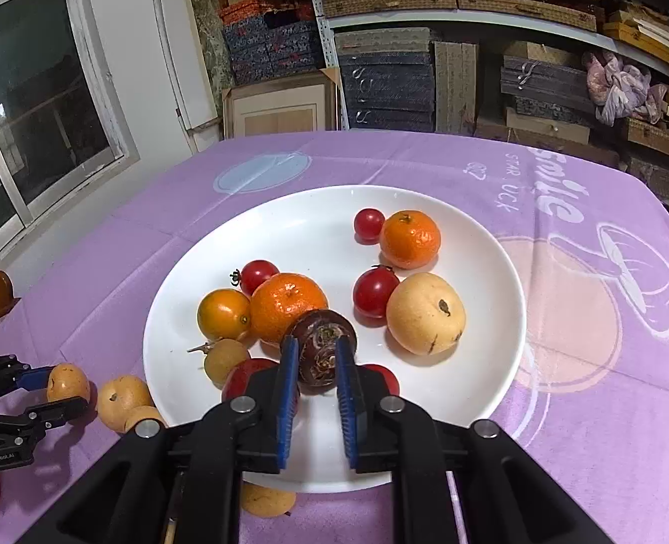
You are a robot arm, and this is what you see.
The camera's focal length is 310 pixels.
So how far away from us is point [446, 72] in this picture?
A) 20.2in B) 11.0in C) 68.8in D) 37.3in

D) 37.3in

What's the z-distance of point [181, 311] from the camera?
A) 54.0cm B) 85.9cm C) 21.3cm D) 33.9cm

C) 21.3cm

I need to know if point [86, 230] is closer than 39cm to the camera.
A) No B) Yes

A) No

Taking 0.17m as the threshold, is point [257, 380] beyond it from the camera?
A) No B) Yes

A) No

